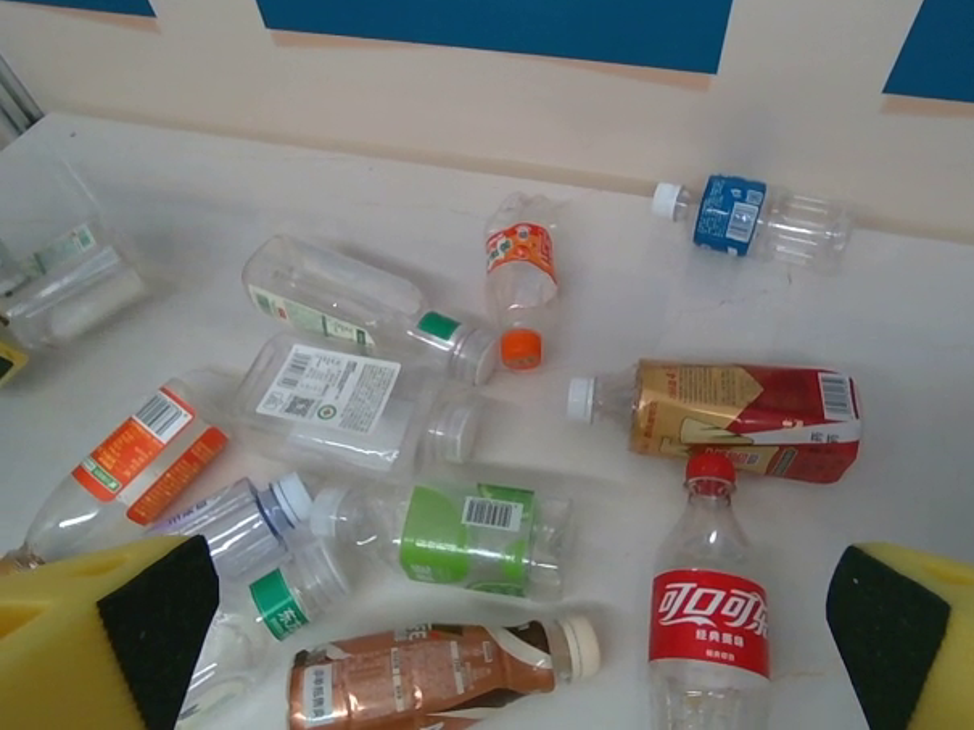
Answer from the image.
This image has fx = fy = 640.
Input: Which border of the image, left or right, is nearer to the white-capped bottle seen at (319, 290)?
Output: Left.
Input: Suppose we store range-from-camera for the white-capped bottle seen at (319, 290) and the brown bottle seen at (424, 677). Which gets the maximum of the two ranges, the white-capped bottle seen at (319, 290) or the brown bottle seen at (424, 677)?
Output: The white-capped bottle.
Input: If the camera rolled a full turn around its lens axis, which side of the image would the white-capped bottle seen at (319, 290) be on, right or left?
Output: Left.
